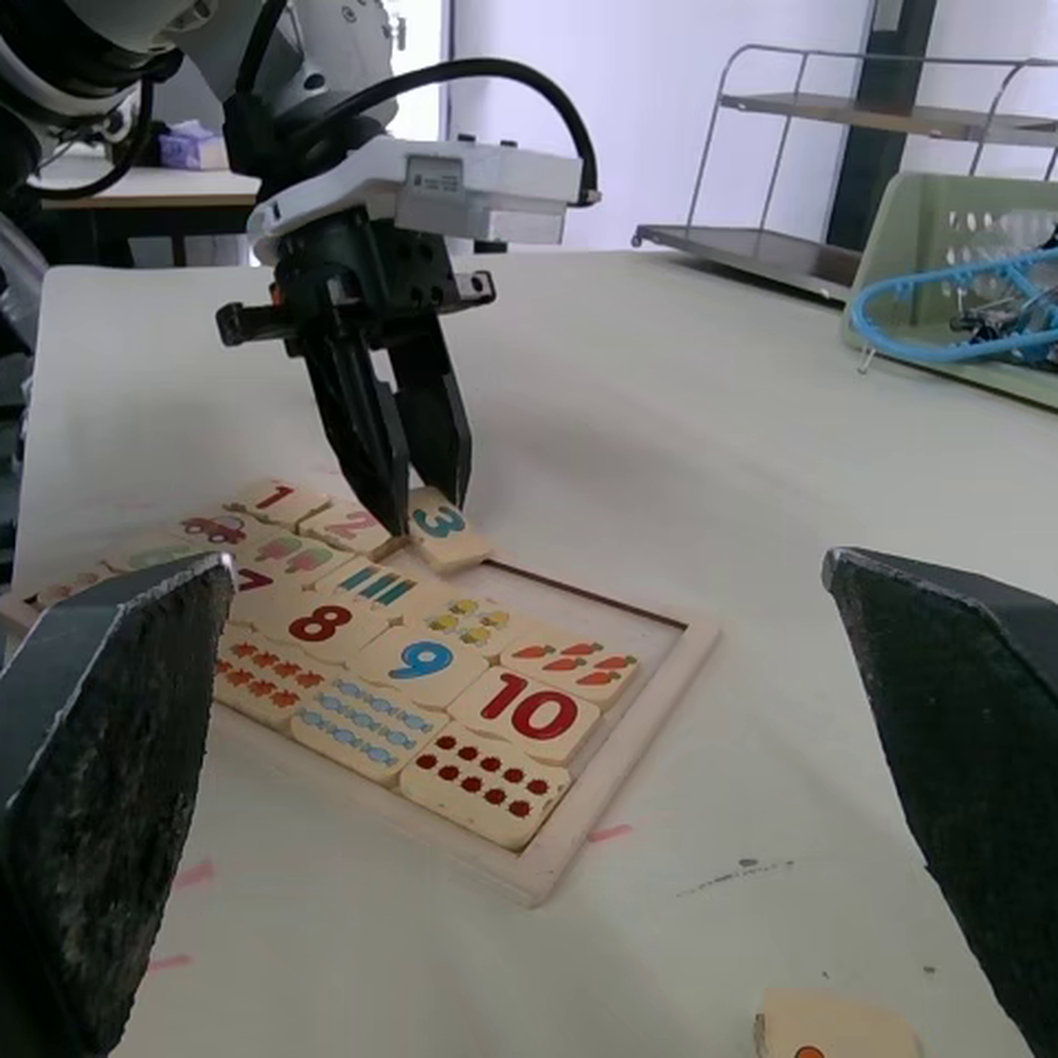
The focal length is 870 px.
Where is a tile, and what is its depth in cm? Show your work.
Pixel: (474, 781)
Edge pixels: (423, 752), (547, 815)
Apparent span = √((547 − 423)² + (815 − 752)²) = 139 px
True span ≈ 3.5 cm
Distance = focal length × true span ÷ apparent span = 870 × 3.5 ÷ 139 = 21.9 cm
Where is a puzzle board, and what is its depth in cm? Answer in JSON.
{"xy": [508, 710], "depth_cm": 23.1}
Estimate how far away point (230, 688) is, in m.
0.238
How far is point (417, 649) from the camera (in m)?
0.257
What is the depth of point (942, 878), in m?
0.080
